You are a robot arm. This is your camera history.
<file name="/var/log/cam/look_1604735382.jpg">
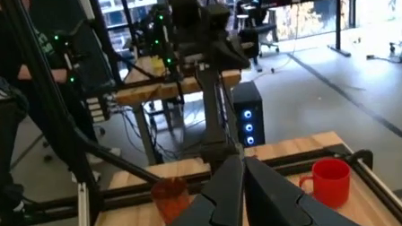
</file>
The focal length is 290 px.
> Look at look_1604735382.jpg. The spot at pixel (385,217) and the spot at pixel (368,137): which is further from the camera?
the spot at pixel (368,137)
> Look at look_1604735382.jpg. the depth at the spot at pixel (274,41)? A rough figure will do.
5.0m
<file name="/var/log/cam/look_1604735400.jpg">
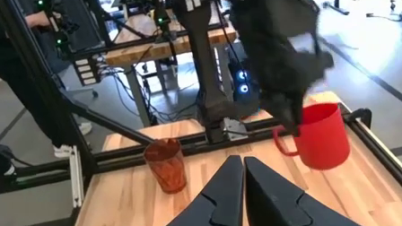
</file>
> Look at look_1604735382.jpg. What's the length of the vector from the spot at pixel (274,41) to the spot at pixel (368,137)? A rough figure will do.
3.0m
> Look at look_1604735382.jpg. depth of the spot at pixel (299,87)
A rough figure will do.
3.7m
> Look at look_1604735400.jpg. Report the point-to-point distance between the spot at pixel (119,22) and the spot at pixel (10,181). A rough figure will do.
1.3m
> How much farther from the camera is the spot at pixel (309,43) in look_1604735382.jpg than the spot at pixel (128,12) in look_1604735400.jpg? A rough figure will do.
2.6m
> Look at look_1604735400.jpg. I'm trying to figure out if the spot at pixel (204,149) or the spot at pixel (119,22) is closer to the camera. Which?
the spot at pixel (204,149)
